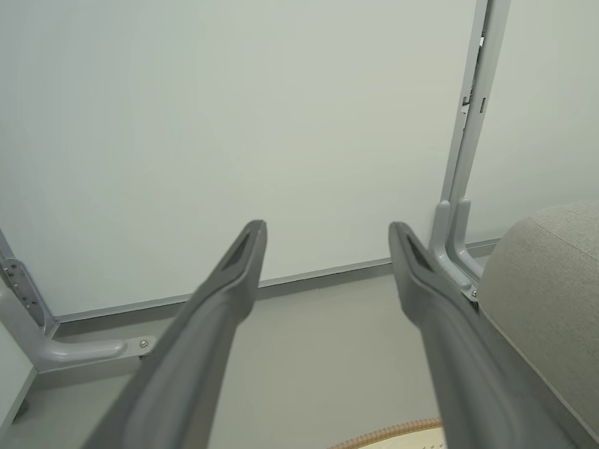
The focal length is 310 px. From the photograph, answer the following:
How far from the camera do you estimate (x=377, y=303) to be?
79.5cm

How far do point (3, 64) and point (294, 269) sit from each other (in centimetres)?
65.2

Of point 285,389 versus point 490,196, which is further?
point 490,196

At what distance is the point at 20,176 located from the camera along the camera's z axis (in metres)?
0.54

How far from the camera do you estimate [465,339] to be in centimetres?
6.4

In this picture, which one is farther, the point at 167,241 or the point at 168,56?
the point at 167,241

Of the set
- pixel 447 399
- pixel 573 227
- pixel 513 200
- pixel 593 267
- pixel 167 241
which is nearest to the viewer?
pixel 447 399

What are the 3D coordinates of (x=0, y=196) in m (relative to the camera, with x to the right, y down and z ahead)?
(-0.527, -0.049, 0.543)

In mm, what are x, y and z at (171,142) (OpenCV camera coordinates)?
(-234, -152, 570)

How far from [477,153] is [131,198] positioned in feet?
2.62

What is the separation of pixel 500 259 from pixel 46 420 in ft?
2.96

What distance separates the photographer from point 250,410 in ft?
1.90

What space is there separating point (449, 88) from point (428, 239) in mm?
398

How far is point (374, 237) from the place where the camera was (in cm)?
79.3

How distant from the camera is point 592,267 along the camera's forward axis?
1.337ft

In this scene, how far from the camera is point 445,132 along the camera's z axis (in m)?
0.70

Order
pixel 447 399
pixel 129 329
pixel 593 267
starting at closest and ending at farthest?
pixel 447 399 < pixel 593 267 < pixel 129 329

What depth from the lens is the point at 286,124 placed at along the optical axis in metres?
0.60

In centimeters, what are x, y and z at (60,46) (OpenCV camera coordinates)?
(-36.9, -27.4, 46.4)

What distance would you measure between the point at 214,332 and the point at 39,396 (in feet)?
2.60

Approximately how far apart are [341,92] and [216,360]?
61.3 centimetres

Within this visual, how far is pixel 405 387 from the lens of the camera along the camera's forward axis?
1.951 ft

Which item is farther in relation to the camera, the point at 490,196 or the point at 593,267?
the point at 490,196
